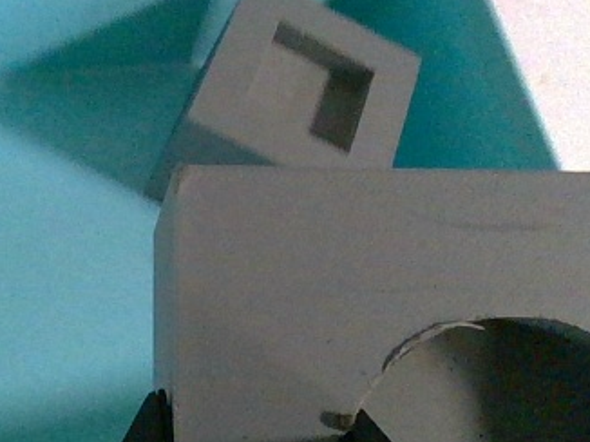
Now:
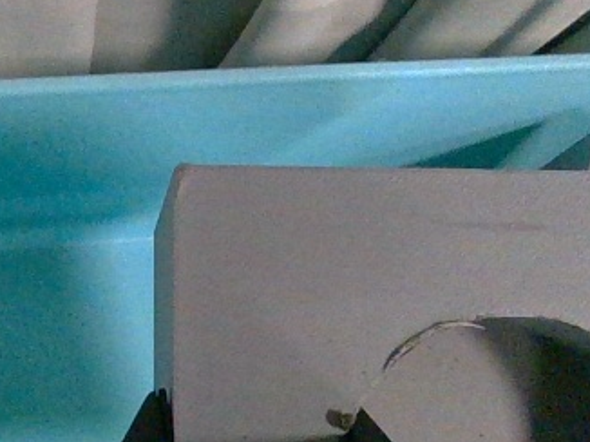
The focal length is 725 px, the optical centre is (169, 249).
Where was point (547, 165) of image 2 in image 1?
[230, 8]
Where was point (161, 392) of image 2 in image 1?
on the gripper
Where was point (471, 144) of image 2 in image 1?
out of view
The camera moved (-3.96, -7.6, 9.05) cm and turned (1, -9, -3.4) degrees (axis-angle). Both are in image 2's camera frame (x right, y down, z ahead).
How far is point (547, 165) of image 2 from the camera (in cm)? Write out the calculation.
Same point in image 1: (230, 8)
Lens distortion: small
With the camera's turn undone = (230, 8) rotated by (-1, 9, 3.4) degrees = (361, 23)
Parallax in x = 361 - 547 = -186 px
Pixels from centre = 361 - 169 = 192 px
Depth = (focal length * move right - pixels from centre * move ahead) / parallax = (725 * (-3.96) - 192 * 9.05) / (-186) = (-2871 - 1737.6) / (-186) = -4608.6 / (-186) = 24.8 cm
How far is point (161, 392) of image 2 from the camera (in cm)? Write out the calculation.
Same point in image 1: it moves with the camera, so can't triangulate
Depth by eye ≈ 10.0 cm
